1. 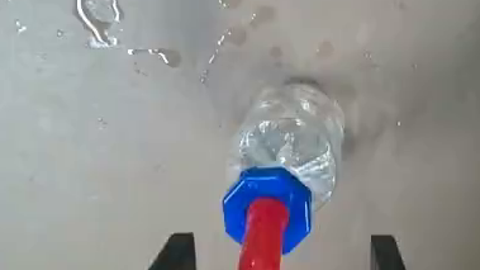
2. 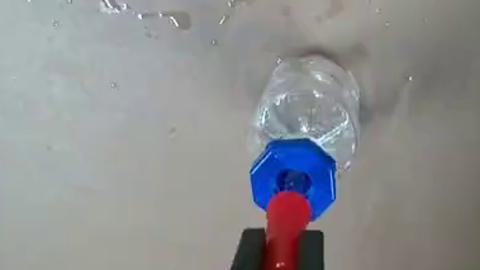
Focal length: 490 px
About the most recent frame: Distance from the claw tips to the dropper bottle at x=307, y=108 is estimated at 93 mm.
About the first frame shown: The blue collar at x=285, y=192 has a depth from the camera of 191 mm.
